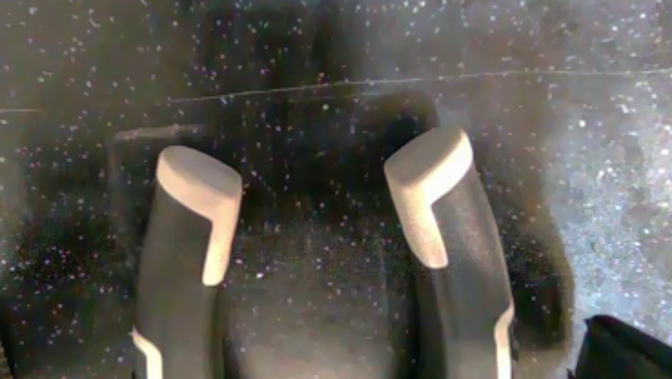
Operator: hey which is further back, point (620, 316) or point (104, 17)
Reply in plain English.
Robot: Of the two, point (620, 316) and point (104, 17), the farther is point (620, 316).
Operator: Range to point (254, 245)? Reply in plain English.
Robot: The z-distance from the camera to point (254, 245) is 9.8 cm.
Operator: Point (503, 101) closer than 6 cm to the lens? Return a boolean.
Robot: false
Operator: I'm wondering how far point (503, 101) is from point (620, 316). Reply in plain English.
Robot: The distance from point (620, 316) to point (503, 101) is 4.6 cm.
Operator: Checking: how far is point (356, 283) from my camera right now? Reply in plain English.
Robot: The z-distance from the camera to point (356, 283) is 10.3 cm.
